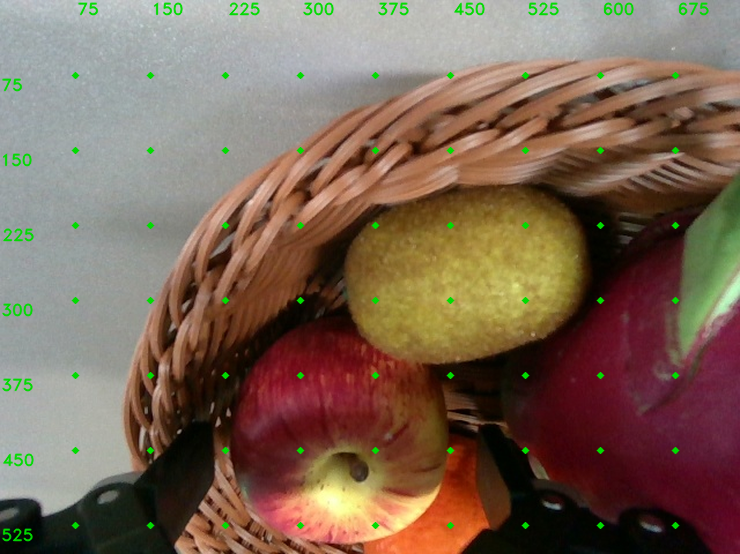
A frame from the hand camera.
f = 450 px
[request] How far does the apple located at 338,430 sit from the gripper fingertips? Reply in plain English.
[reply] Distance from the fingertips to the apple located at 338,430: 1.8 in.
